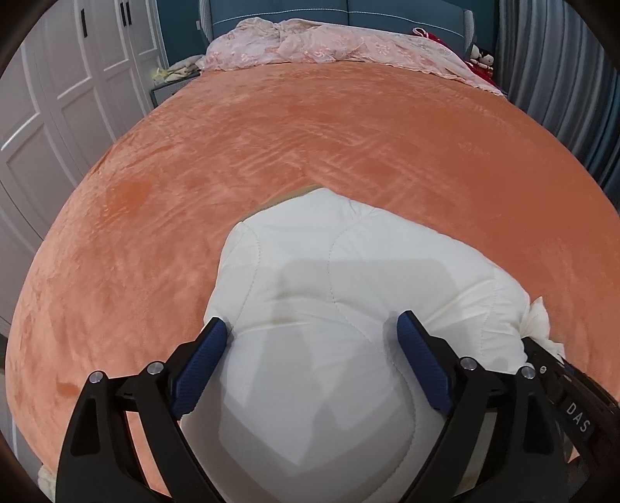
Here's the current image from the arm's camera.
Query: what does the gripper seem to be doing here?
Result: handling a white padded item
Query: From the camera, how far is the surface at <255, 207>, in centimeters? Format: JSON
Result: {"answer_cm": 25.2}
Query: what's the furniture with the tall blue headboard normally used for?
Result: sleeping on
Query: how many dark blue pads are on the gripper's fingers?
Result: two
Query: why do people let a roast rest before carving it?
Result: resting helps the meat hold on to its juices when it's cut.
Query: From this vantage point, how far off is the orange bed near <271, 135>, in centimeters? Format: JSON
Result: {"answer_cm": 35.5}
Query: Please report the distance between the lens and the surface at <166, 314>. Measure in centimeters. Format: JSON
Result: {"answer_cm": 17.6}
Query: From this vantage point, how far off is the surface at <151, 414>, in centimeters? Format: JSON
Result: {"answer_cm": 4.4}
